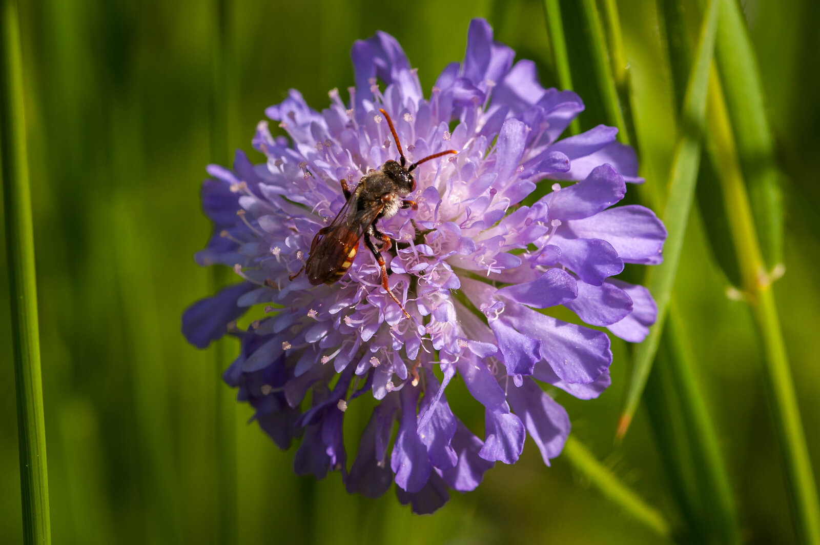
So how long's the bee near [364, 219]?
approx. 0.013 meters
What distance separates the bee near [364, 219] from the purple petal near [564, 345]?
approx. 0.016 meters
